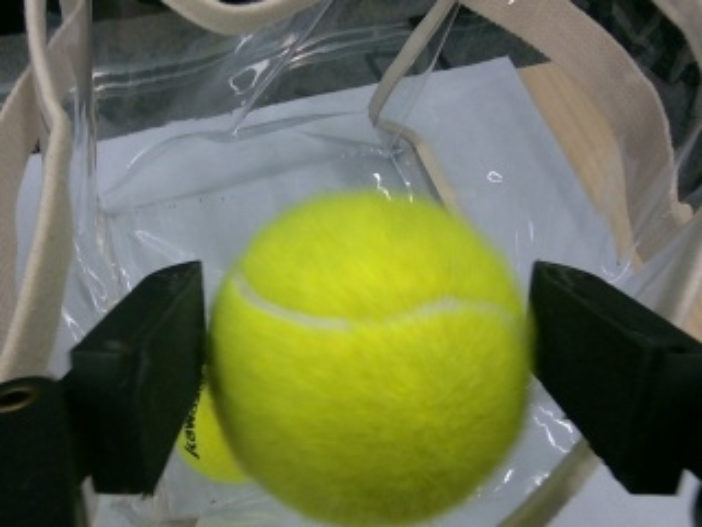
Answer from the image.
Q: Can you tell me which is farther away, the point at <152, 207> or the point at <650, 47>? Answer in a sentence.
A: Comparing the point at <650, 47> and the point at <152, 207>, the more distant object is the point at <650, 47>.
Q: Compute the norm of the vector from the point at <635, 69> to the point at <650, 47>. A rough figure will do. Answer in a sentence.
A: The distance of the point at <635, 69> from the point at <650, 47> is about 143 cm.
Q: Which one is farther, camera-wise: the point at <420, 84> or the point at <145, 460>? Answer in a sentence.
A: Depth comparison of the point at <420, 84> and the point at <145, 460>: the farther is the point at <420, 84>.
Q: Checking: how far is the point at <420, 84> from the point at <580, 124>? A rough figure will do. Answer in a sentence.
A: Between the point at <420, 84> and the point at <580, 124>, the distance is 15 cm.
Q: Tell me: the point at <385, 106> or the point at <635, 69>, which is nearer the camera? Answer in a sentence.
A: Out of the point at <385, 106> and the point at <635, 69>, closest to the camera is the point at <635, 69>.
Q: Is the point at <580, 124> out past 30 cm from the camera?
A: yes
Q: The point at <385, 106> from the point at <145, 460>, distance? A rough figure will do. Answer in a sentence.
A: The actual distance between the point at <385, 106> and the point at <145, 460> is close to 30 cm.
